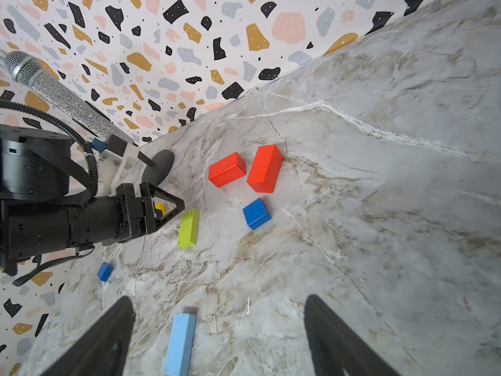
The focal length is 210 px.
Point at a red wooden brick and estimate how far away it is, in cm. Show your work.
Pixel: (262, 179)
Edge pixels: (258, 192), (271, 145)
Apparent size = sqrt((271 - 258)^2 + (192 - 145)^2) = 49 px
Real size: about 6.7 cm
Depth = focal length * real size / apparent size = 210 * 6.7 / 49 = 28.7 cm
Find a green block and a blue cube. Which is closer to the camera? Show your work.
Green block: at (189, 227), depth: about 35.7 cm
Blue cube: at (255, 212), depth: about 28.4 cm
Depths: 28.4 < 35.7
Closer: blue cube
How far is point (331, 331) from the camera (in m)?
0.073
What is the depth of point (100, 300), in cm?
44.5
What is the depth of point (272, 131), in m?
0.368
